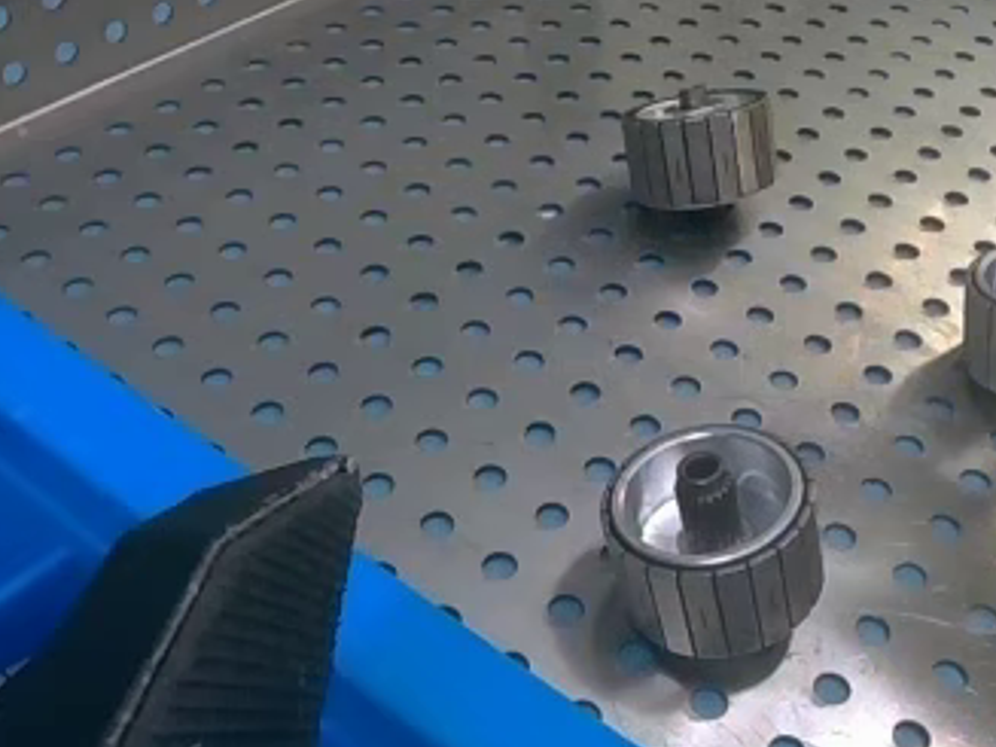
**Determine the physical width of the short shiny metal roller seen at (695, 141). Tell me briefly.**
The true width of the short shiny metal roller seen at (695, 141) is 3.3 cm.

